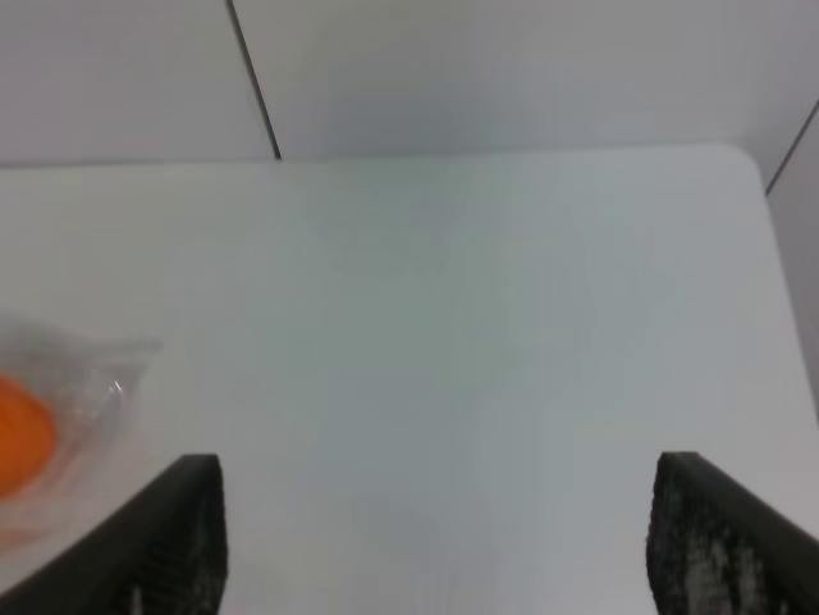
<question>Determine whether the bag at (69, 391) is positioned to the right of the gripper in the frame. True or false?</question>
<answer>false</answer>
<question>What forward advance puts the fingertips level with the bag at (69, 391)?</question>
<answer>14 inches</answer>
